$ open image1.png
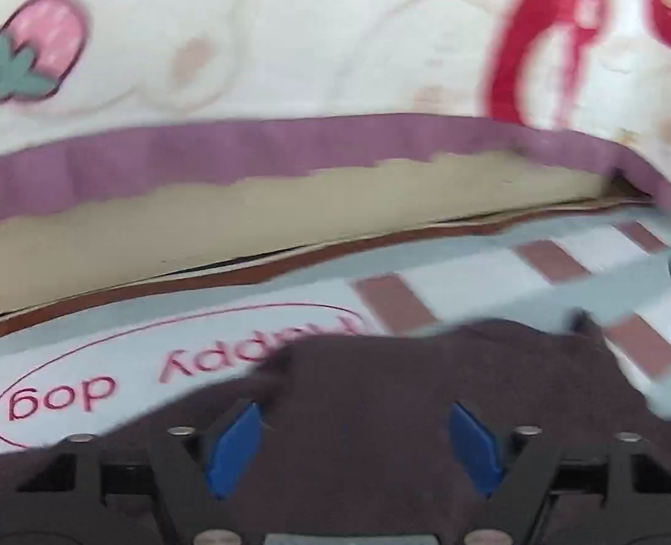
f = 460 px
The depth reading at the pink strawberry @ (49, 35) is 8 inches.
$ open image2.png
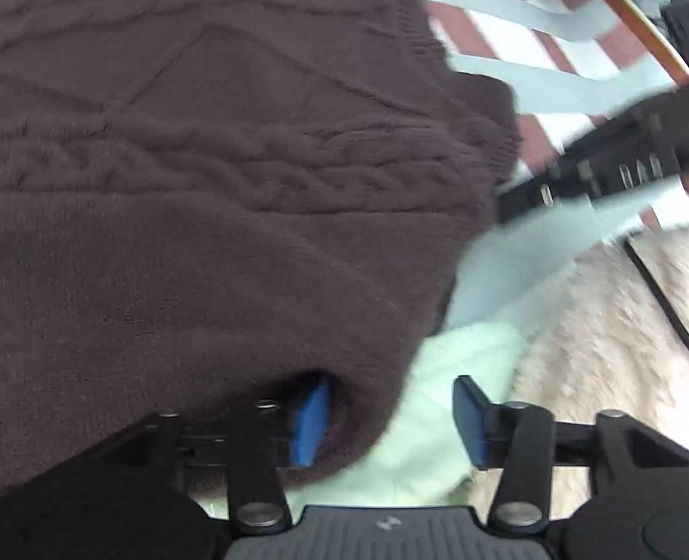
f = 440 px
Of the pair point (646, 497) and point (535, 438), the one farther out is point (535, 438).
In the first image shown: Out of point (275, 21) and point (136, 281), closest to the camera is point (275, 21).
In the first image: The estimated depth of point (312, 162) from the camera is 13 inches.
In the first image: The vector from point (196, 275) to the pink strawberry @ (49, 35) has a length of 9 inches.
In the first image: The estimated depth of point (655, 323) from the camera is 13 inches.
